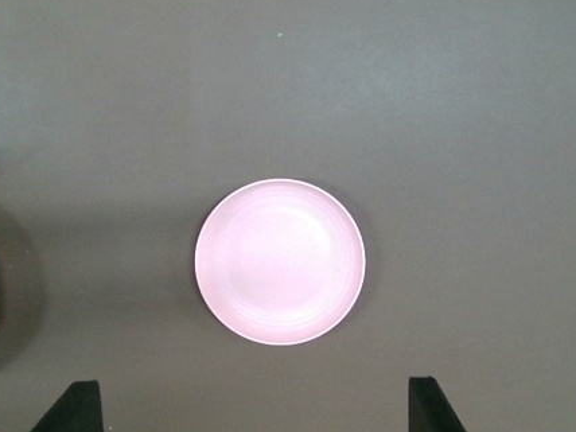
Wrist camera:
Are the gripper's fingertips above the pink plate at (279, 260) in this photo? No.
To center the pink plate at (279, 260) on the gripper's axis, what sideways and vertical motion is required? Right 0.3 cm, then down 6.5 cm.
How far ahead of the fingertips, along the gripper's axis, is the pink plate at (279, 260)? 44.5 cm.
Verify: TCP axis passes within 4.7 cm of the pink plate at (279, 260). No.
